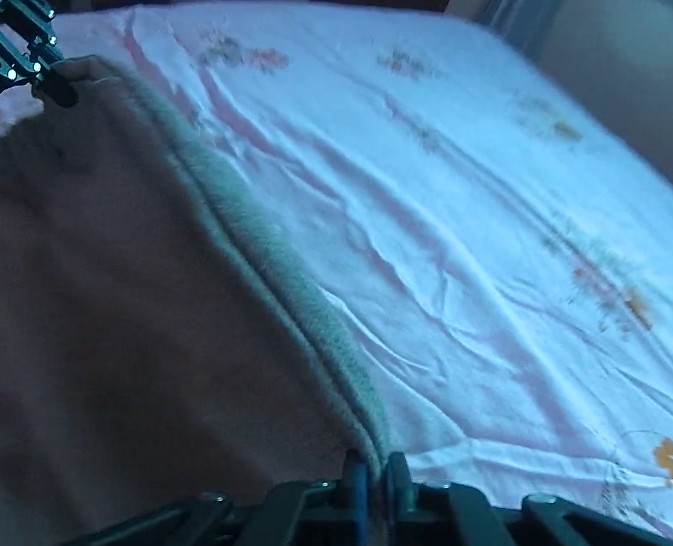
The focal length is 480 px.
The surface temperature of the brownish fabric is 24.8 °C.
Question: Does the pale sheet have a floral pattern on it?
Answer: Yes, it does

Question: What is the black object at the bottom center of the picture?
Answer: A robot gripper

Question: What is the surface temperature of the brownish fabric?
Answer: 24.8 °C

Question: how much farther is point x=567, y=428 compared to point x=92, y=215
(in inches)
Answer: By about 2.4 inches.

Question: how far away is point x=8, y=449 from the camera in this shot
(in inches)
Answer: The depth is 6.6 inches.

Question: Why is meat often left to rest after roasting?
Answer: Resting helps the meat keep its juices when it is cut.

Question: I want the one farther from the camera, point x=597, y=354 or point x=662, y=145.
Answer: Looks like point x=662, y=145.

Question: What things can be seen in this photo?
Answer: A brownish fabric, a pale floral sheet, a black gripper at the bottom and part of another black device at the top left.

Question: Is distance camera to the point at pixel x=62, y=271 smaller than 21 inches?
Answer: Yes

